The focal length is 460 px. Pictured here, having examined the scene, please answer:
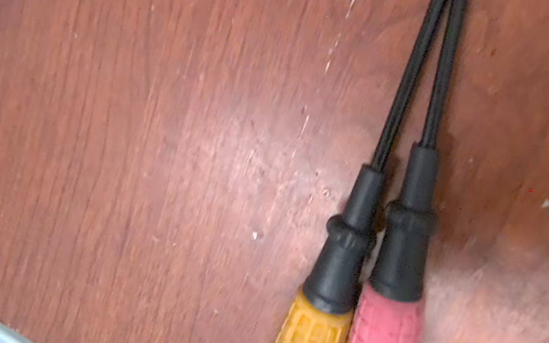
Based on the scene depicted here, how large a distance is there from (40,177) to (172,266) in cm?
6.2

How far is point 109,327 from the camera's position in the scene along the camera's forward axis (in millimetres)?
199

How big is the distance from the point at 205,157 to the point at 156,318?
6.2 cm

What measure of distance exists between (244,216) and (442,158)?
0.230 ft

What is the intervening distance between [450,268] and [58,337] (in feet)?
0.52

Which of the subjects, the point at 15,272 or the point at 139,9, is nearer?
the point at 139,9

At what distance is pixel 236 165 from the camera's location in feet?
0.53

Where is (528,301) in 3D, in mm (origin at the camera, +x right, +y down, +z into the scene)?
(79, 38, 133)

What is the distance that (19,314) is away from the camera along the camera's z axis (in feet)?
0.71

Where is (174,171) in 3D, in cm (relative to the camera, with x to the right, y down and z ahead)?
(-3.3, -0.1, 17.3)

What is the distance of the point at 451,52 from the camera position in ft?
0.41

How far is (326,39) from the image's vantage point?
0.466 feet

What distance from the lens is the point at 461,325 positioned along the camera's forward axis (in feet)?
0.47

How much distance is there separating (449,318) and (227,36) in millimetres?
113

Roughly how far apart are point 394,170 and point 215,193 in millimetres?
63

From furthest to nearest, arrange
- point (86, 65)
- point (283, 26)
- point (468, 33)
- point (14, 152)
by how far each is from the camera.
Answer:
1. point (14, 152)
2. point (86, 65)
3. point (283, 26)
4. point (468, 33)

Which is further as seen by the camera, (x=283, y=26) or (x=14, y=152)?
(x=14, y=152)

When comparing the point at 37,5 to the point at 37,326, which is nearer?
the point at 37,5

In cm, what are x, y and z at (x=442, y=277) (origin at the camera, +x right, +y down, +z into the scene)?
(5.4, 3.1, 14.3)

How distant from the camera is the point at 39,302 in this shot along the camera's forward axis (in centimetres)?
21.0

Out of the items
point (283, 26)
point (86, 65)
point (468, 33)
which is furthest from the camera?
point (86, 65)

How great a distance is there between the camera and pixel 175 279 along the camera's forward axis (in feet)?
0.60

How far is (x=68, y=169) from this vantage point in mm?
191
